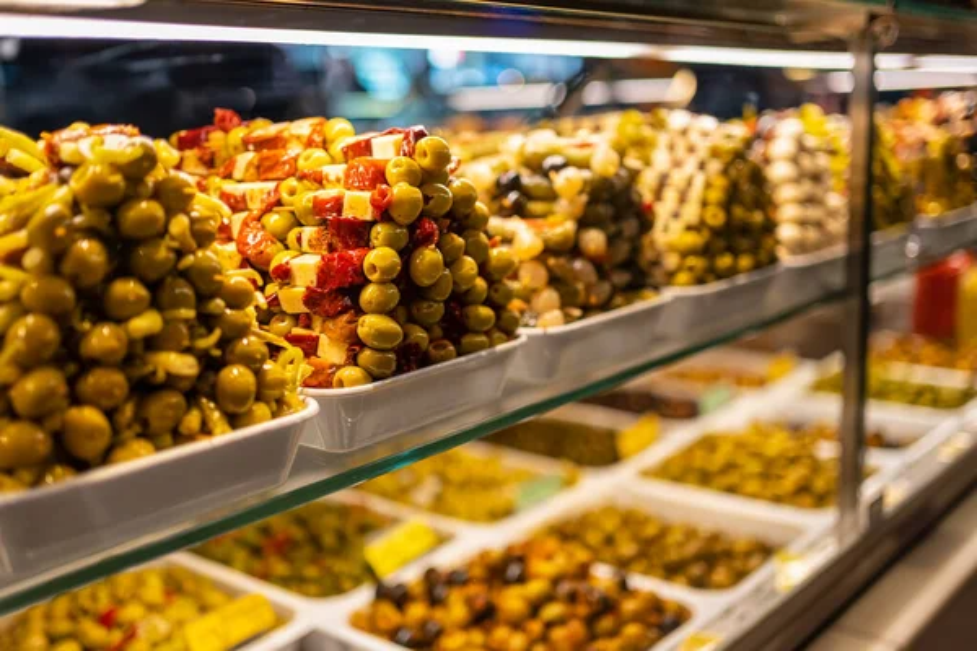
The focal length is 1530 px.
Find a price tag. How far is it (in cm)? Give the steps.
Pixel: (399, 546)
Edges: (367, 562), (435, 531)
Size in pixels = √((435 − 367)² + (562 − 531)²) = 75 px
Actual size ≈ 6.7 cm
Distance = focal length × actual size / size in pixels = 1530 × 6.7 / 75 = 136.7 cm
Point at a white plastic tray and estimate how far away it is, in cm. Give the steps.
Pixel: (411, 399)
Edges: (303, 440), (525, 342)
Size in pixels = √((525 − 303)² + (440 − 342)²) = 243 px
Actual size ≈ 14.3 cm
Distance = focal length × actual size / size in pixels = 1530 × 14.3 / 243 = 90.0 cm
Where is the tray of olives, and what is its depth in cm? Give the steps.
Pixel: (673, 537)
Edges: (539, 521), (803, 541)
Size in pixels = √((803 − 539)² + (541 − 521)²) = 265 px
Actual size ≈ 24.5 cm
Distance = focal length × actual size / size in pixels = 1530 × 24.5 / 265 = 141.5 cm
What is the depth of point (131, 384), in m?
0.78
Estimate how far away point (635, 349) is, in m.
1.09
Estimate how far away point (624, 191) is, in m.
1.11
